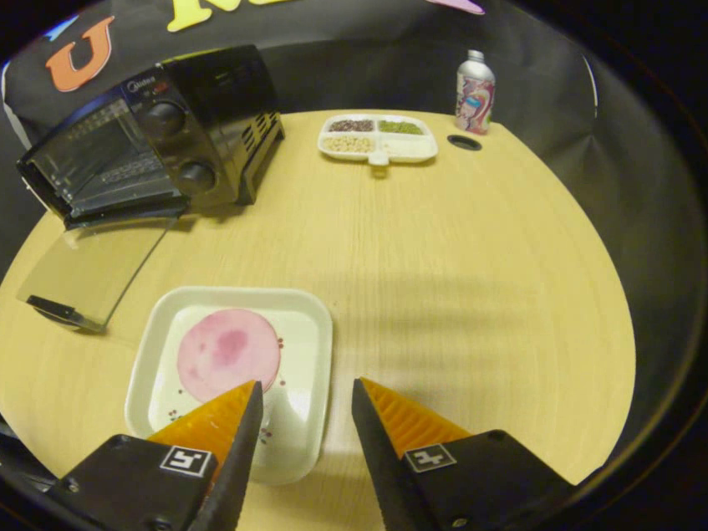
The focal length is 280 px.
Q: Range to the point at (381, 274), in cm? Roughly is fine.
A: 21 cm
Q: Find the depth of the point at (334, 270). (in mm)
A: 209 mm
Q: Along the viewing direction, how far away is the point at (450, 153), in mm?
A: 322 mm
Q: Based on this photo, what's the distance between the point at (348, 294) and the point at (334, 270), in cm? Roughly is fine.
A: 3 cm
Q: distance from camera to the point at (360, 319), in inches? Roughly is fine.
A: 7 in
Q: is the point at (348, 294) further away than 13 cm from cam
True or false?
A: True
